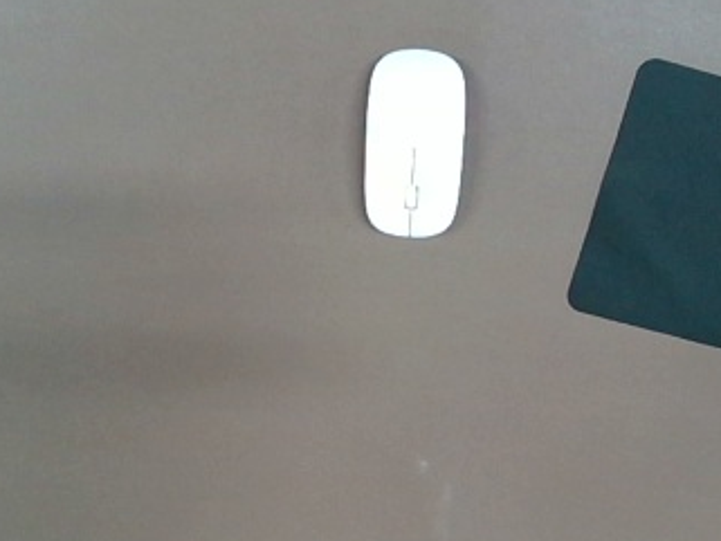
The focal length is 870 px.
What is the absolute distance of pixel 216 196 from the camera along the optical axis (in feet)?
1.799

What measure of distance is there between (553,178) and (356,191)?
0.123m

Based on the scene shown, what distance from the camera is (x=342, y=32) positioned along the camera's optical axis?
0.523 meters

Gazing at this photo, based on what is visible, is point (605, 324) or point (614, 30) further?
point (605, 324)

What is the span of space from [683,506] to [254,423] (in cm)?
29.5

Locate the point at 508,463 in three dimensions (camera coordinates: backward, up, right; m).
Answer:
(-0.581, -0.129, 0.100)

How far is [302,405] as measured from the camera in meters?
0.577

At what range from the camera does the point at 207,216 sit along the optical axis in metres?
0.552

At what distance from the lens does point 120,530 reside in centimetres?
60.3

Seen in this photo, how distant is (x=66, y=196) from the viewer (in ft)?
1.812

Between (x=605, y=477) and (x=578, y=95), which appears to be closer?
(x=578, y=95)

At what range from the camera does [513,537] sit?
0.592 meters

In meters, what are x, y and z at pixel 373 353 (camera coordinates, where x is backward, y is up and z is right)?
(-0.567, -0.054, 0.009)

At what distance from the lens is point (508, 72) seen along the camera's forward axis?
524mm

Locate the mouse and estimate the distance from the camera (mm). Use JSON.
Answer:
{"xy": [414, 144], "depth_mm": 520}

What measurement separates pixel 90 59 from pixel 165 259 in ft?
0.426

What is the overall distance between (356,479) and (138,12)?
32.9 cm

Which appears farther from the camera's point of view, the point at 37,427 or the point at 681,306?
the point at 37,427
